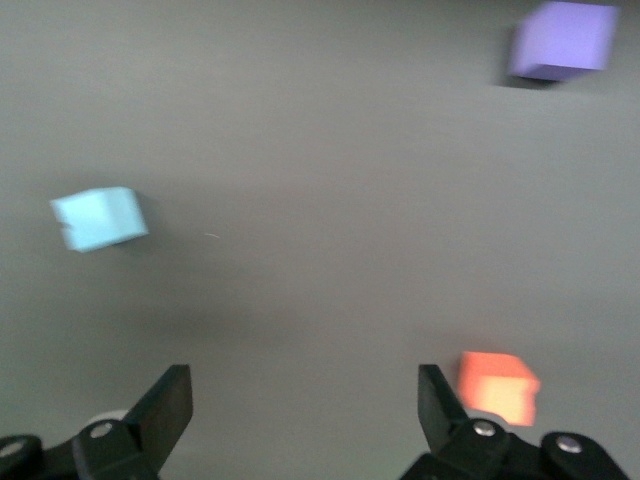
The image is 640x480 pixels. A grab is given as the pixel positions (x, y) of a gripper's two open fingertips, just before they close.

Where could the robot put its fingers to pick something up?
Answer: [[94, 184], [113, 248]]

